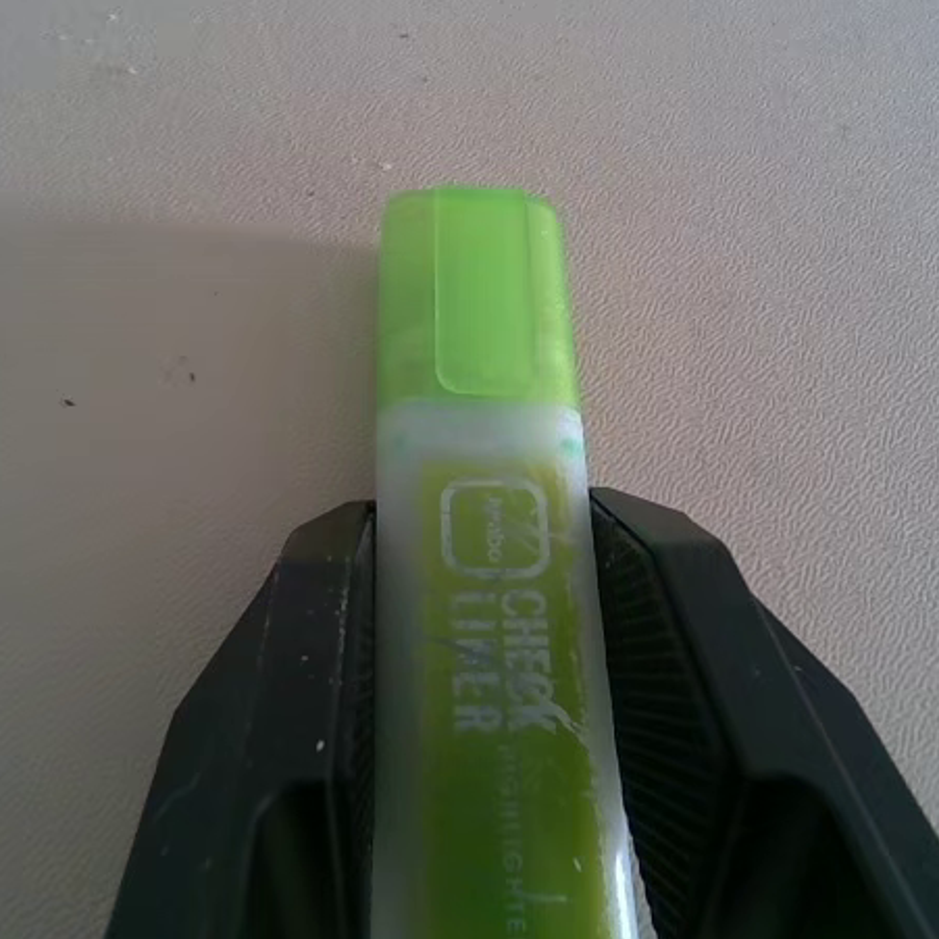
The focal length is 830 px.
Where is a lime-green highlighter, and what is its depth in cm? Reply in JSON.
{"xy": [502, 842], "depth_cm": 7.1}
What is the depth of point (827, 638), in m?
0.105
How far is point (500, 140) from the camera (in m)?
0.134
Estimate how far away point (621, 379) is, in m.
0.118
